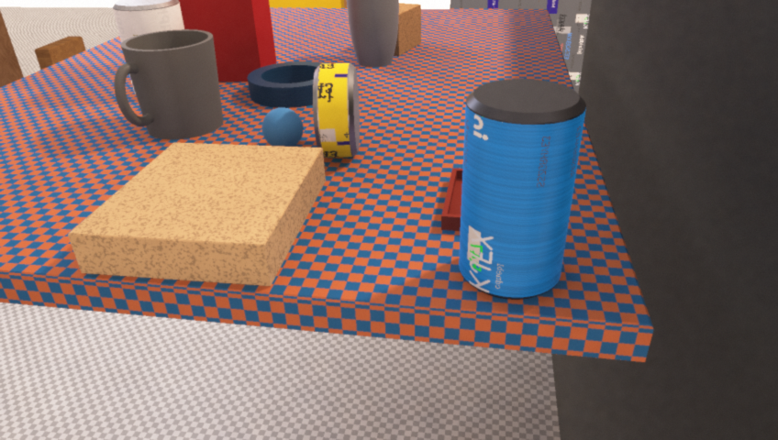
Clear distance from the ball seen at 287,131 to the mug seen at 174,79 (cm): 7.5
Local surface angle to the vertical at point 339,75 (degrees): 66
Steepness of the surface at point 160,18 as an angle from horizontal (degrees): 90
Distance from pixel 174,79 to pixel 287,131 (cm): 12.7
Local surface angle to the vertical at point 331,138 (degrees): 15
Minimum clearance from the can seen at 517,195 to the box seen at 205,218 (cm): 12.1
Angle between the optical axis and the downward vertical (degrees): 59
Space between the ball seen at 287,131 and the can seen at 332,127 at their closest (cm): 1.9
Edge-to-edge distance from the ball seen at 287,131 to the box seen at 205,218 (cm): 5.0
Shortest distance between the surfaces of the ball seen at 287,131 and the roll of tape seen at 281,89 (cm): 9.5
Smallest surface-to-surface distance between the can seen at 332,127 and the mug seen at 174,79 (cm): 12.2
